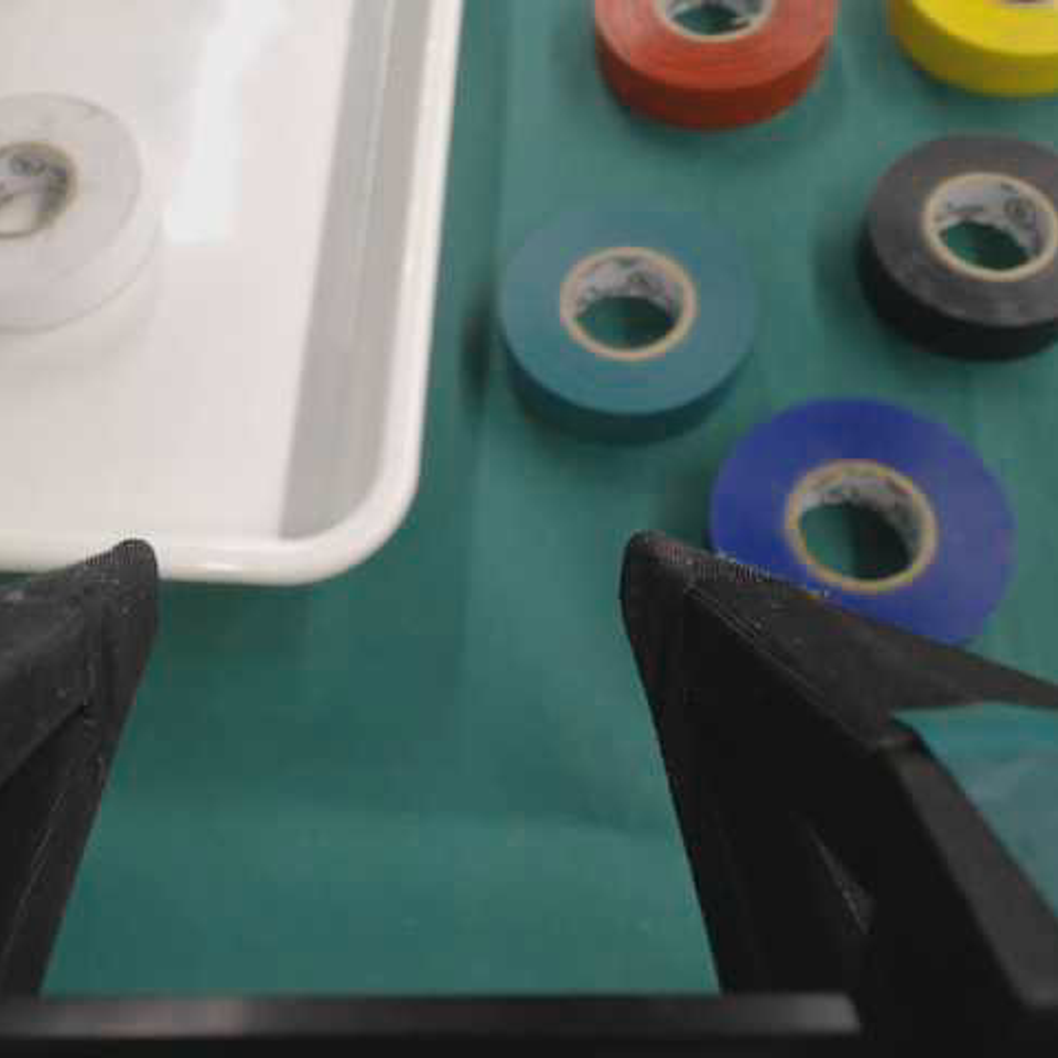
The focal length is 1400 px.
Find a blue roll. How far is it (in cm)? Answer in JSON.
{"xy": [865, 452], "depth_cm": 36.0}
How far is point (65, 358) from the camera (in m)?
0.417
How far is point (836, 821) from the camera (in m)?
0.107
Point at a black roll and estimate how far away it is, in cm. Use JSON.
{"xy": [964, 309], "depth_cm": 37.5}
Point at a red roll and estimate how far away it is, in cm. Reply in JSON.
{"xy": [732, 78], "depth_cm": 41.7}
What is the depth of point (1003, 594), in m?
0.358
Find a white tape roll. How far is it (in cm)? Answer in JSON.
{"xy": [27, 208], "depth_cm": 42.4}
